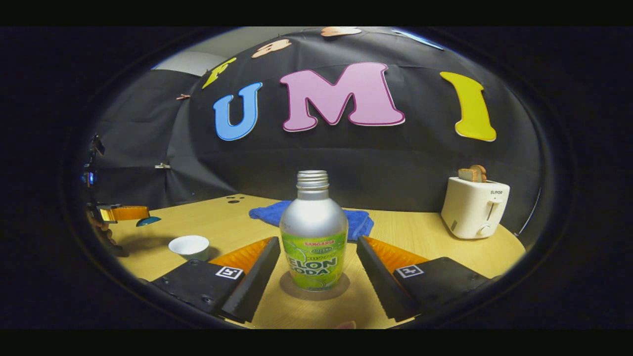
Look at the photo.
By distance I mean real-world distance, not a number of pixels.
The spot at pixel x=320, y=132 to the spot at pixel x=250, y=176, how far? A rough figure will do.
Just about 415 millimetres.
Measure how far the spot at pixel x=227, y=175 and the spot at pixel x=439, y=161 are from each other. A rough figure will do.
My estimate is 979 millimetres.
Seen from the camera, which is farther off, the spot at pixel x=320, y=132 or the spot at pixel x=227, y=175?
I think the spot at pixel x=227, y=175.
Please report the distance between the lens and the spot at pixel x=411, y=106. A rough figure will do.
About 312 millimetres.
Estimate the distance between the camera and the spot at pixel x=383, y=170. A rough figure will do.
446 millimetres or so.
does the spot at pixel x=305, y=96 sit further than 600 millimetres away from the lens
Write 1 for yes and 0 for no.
0
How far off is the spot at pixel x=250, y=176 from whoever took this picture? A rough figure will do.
Roughly 667 millimetres.
